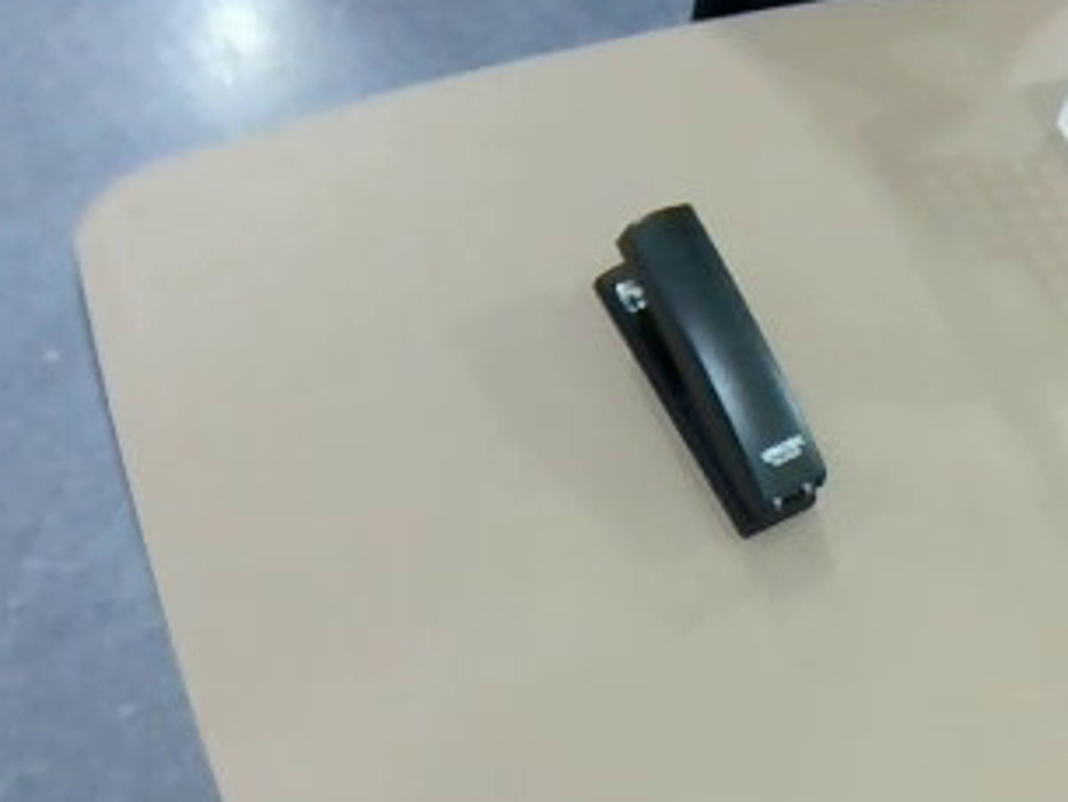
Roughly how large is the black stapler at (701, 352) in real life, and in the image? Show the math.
Real size ≈ 11.9 cm
Opposite edges: (631, 224), (791, 516)
Apparent size = √((791 − 631)² + (516 − 224)²) = 333 px
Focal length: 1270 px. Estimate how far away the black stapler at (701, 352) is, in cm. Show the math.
Distance from the camera = focal length × real size / apparent size = 1270 × 11.9 / 333 = 45.4 cm
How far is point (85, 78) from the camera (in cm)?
151.6
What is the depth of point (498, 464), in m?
0.460
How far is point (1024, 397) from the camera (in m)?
0.510
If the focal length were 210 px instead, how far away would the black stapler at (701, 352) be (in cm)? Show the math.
Distance from the camera = focal length × real size / apparent size = 210 × 11.9 / 333 = 7.5 cm
